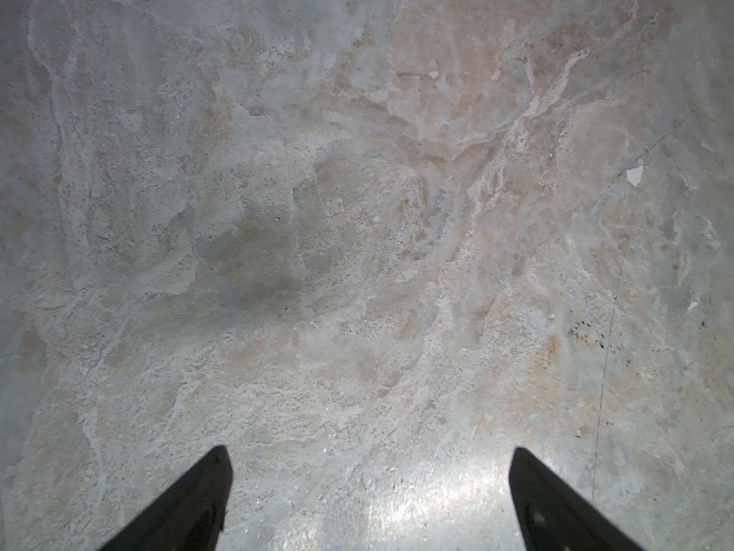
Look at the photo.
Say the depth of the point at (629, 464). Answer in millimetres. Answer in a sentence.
I'd say 228 mm.
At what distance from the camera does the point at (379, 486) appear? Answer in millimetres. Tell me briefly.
Maybe 200 mm.
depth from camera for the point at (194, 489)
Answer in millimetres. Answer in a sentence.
Its depth is about 73 mm.
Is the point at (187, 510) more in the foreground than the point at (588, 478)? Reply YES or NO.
YES.
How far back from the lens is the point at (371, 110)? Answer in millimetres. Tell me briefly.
Looks like 236 mm.
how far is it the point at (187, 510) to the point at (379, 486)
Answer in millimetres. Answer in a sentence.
I'd say 161 mm.
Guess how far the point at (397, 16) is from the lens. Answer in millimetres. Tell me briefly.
250 mm or so.
